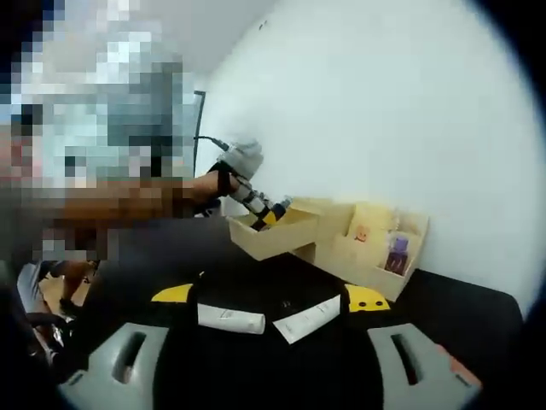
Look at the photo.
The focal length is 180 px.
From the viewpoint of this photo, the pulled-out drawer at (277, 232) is 33.0 cm away.
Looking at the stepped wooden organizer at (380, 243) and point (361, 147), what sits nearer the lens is the stepped wooden organizer at (380, 243).
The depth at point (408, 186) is 37.8 cm.
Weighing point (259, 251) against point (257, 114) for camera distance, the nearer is point (259, 251).
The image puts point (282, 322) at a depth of 20.7 cm.
